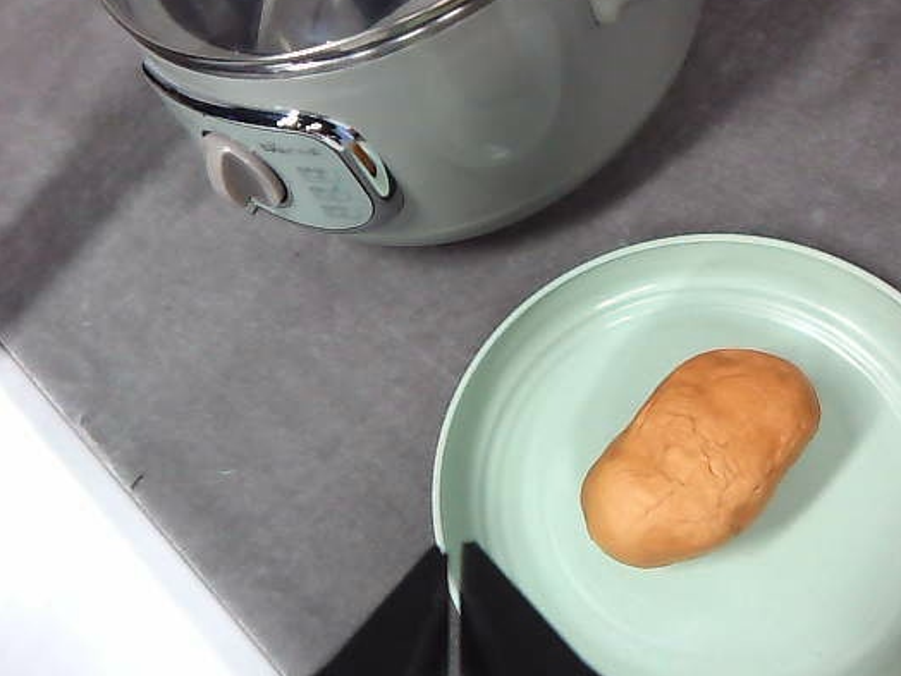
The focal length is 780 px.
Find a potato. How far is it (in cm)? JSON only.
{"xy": [702, 458], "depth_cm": 25.4}
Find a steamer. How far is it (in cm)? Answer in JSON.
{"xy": [454, 129], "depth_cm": 28.7}
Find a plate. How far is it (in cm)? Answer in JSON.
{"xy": [851, 664], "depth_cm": 26.4}
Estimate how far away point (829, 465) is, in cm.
29.1
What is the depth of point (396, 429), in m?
0.357
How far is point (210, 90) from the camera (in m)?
0.289
